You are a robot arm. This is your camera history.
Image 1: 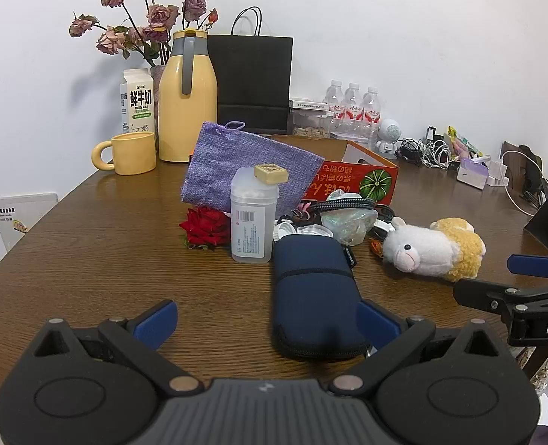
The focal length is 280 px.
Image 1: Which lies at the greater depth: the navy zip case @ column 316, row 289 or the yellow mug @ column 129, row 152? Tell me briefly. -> I'd go with the yellow mug.
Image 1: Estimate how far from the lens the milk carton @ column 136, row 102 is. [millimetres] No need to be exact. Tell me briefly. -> It's 591 millimetres away.
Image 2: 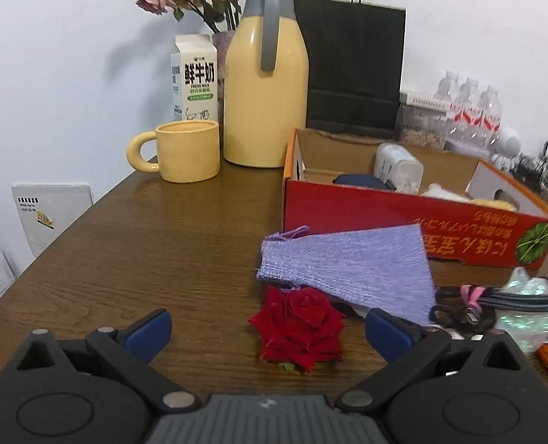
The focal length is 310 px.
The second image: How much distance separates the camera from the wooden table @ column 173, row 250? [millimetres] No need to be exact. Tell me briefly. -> I'd estimate 277 millimetres.
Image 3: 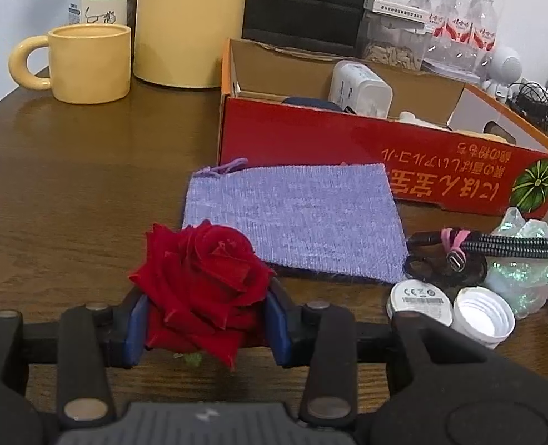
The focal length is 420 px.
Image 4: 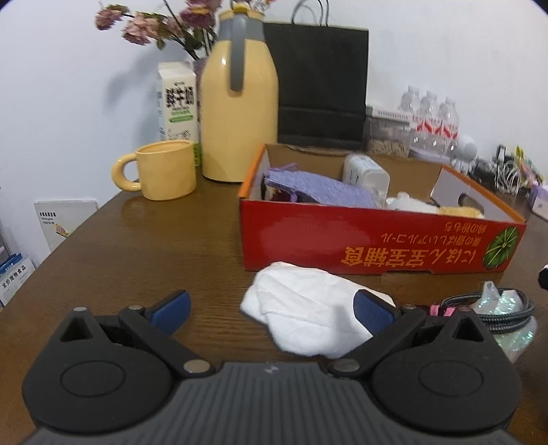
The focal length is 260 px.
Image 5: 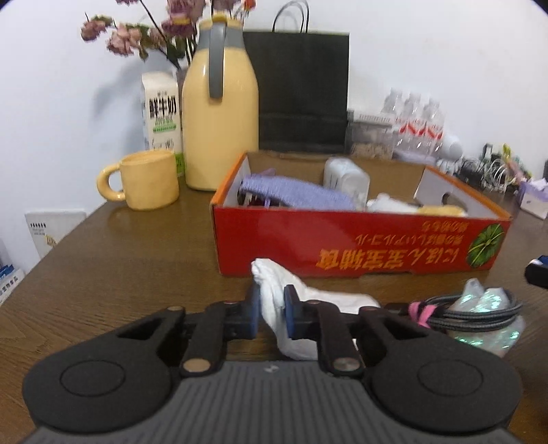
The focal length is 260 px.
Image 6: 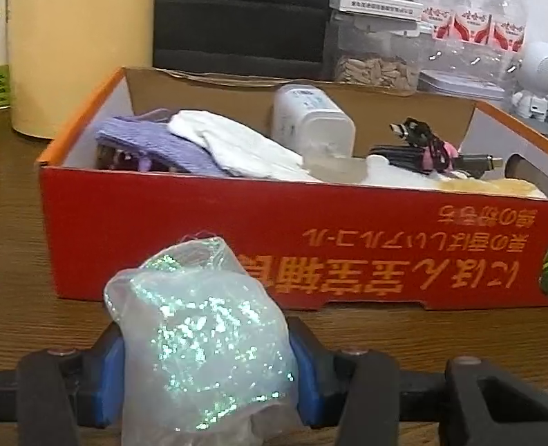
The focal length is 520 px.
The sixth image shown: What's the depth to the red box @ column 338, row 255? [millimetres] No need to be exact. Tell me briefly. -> The camera is 237 millimetres from the red box @ column 338, row 255.
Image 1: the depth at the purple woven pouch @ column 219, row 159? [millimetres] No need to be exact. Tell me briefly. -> Somewhere near 278 millimetres.
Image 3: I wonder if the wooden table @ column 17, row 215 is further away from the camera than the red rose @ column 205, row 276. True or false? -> true
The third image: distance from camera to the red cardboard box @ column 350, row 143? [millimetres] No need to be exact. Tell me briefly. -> That's 286 millimetres.
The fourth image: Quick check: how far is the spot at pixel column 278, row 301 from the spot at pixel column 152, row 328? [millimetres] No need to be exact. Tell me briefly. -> About 110 millimetres, straight-line.
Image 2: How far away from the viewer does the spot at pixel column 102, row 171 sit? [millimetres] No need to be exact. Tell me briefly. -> 792 millimetres or so.
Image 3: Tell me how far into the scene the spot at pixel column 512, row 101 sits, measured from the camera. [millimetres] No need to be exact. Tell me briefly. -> Roughly 764 millimetres from the viewpoint.
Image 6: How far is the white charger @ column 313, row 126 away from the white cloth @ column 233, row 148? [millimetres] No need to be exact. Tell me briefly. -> Around 92 millimetres.
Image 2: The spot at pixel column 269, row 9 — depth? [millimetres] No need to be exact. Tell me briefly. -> 339 millimetres, roughly.
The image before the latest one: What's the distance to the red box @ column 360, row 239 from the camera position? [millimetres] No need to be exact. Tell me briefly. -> I'd say 205 millimetres.
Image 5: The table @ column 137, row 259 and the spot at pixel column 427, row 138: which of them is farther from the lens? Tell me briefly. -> the spot at pixel column 427, row 138
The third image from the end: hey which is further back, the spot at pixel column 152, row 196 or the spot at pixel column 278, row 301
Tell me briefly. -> Farther: the spot at pixel column 152, row 196
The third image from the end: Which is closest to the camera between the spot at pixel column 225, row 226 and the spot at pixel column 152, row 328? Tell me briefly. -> Closer: the spot at pixel column 152, row 328
